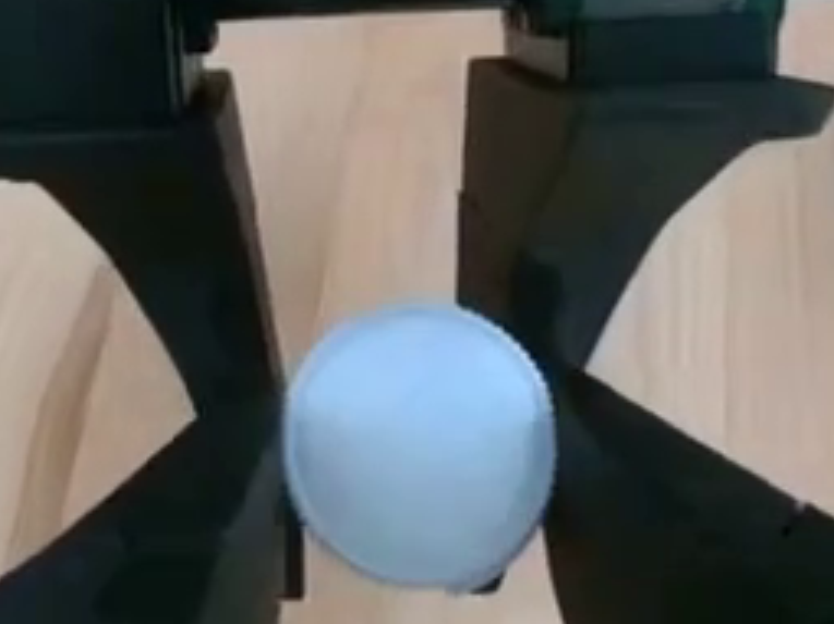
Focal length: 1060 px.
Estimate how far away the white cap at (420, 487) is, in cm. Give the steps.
Physical span ≈ 2.6 cm
Edges: (420, 305), (420, 586)
Span in the image = 586 − 305 = 281 px
Depth = focal length × physical span ÷ span in the image = 1060 × 2.6 ÷ 281 = 9.8 cm
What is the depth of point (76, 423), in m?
0.231
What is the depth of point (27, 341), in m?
0.239
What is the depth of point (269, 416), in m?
0.093
